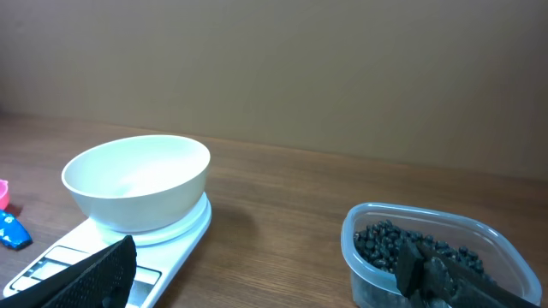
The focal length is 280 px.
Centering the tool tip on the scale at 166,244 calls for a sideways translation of 12.4 centimeters left.
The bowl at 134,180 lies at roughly 40.4 centimeters from the camera.
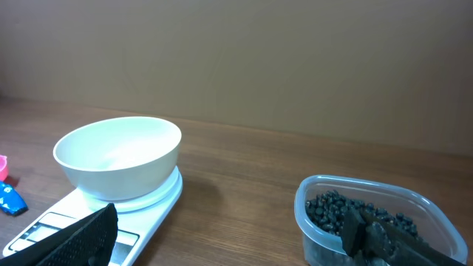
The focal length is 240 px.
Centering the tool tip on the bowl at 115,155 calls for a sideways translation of 20.2 centimeters left.
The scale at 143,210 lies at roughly 32.4 centimeters from the camera.
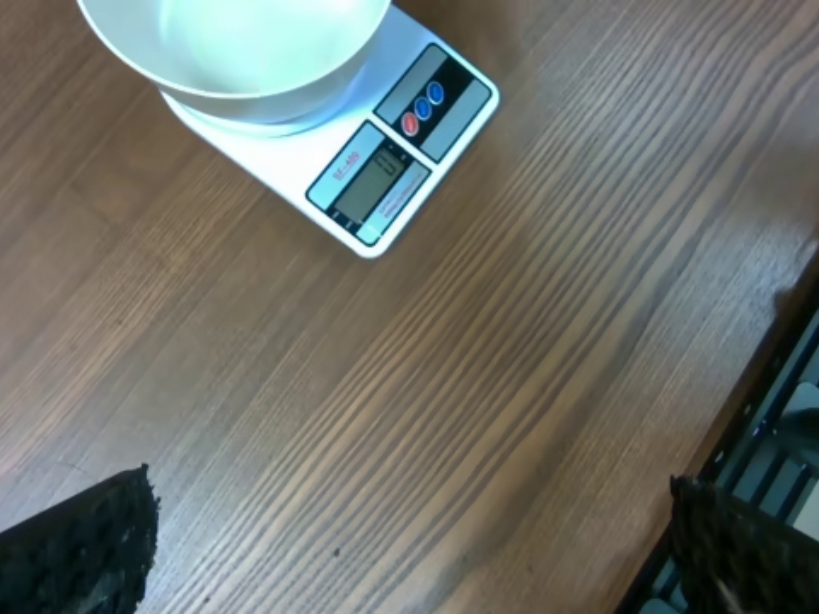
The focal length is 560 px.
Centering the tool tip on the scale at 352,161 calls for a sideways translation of 4.7 centimeters left.
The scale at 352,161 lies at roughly 35.8 centimeters from the camera.
